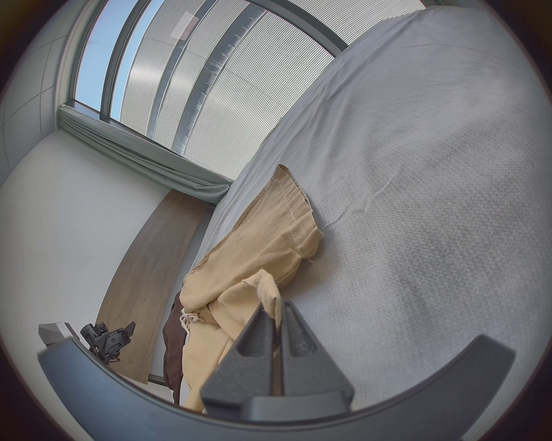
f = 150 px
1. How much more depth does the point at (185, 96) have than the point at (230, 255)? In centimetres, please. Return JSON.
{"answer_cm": 55.1}
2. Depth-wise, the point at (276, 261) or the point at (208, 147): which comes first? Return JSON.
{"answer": "point at (276, 261)"}
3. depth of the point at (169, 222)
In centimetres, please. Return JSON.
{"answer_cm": 105.8}
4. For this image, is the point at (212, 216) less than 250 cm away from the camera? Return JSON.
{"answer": true}
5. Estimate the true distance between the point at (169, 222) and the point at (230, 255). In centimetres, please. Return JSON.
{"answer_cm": 113.7}
